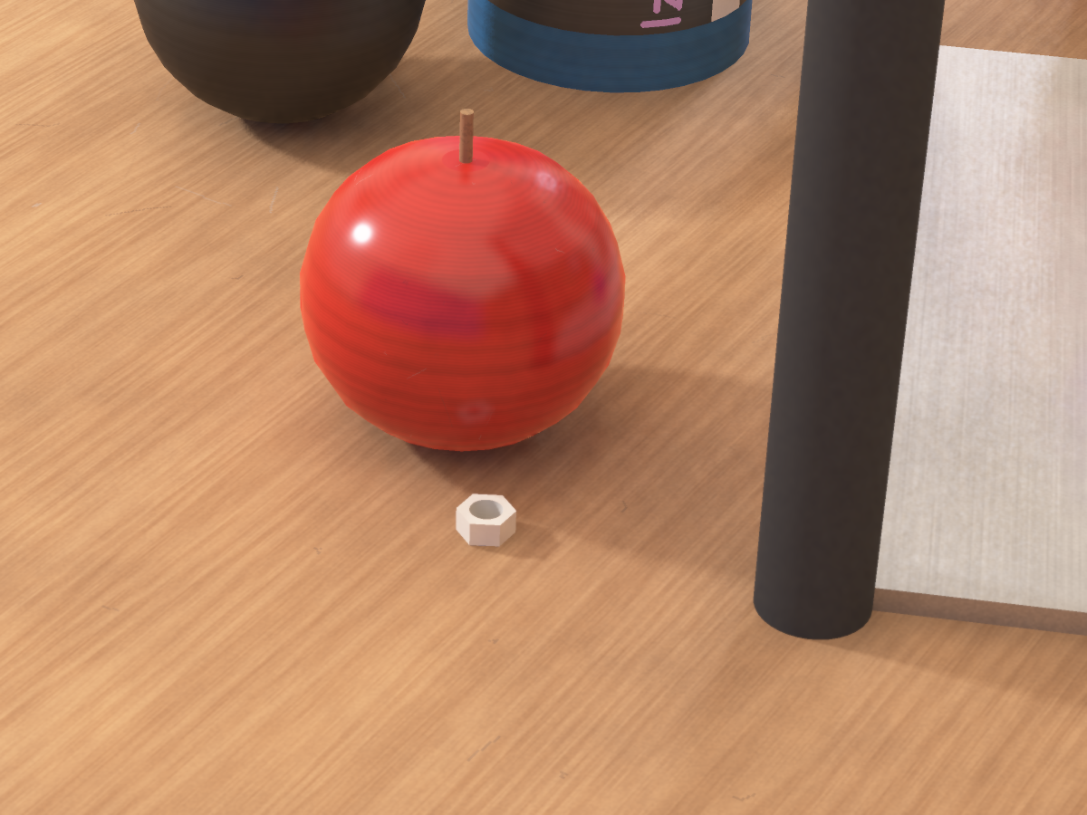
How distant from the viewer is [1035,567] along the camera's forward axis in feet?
1.762

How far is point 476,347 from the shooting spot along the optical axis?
1.762 ft

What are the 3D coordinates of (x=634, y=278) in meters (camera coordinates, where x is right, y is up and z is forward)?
(0.019, 0.027, 0.629)

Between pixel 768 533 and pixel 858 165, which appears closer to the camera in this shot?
pixel 858 165

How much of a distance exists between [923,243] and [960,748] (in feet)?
0.537

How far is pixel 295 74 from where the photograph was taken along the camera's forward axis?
649mm

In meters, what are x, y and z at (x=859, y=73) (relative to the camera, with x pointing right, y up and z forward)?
(0.050, 0.052, 0.464)

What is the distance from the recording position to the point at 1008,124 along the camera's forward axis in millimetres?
683

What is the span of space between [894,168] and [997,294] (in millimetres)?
150

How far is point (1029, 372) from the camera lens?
0.593 m

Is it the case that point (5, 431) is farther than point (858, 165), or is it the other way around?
point (5, 431)

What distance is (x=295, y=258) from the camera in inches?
24.83

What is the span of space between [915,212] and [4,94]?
0.280m

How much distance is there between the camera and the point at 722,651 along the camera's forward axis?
521mm

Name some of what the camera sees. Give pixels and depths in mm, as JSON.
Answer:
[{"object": "nut", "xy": [485, 520], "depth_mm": 543}]

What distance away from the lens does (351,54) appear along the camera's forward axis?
0.651 meters

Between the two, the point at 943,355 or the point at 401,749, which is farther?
the point at 943,355

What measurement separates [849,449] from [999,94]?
21.6 centimetres
